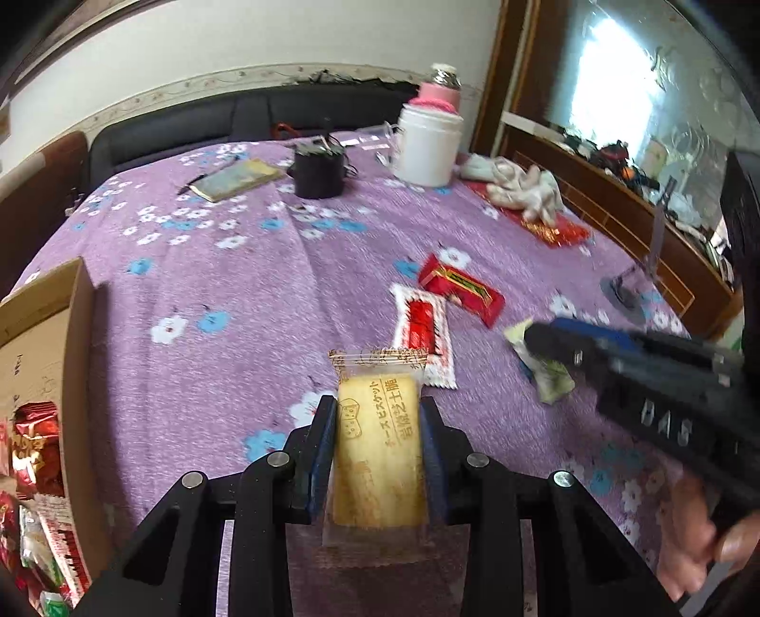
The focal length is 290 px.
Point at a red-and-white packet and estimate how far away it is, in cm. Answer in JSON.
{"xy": [420, 327], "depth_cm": 17.1}
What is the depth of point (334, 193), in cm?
29.8
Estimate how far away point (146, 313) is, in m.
0.16
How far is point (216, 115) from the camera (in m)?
0.89
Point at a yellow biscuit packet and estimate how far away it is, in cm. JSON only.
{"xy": [380, 455], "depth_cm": 10.4}
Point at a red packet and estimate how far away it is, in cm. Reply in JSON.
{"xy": [461, 287], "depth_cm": 19.6}
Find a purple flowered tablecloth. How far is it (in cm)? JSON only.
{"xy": [237, 285], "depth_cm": 18.7}
